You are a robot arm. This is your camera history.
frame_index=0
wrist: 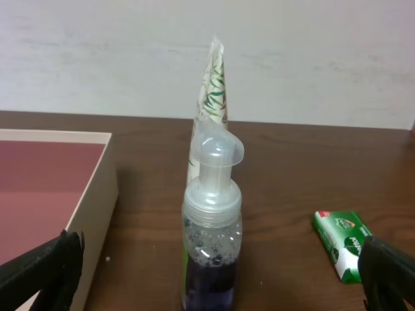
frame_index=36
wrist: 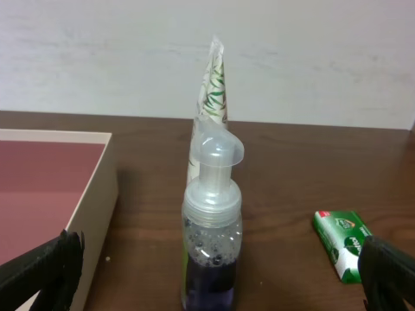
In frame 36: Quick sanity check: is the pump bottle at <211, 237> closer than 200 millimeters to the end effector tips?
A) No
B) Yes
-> B
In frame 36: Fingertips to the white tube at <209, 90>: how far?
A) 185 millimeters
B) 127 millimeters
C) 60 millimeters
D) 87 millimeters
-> A
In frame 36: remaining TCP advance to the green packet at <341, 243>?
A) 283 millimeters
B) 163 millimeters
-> B
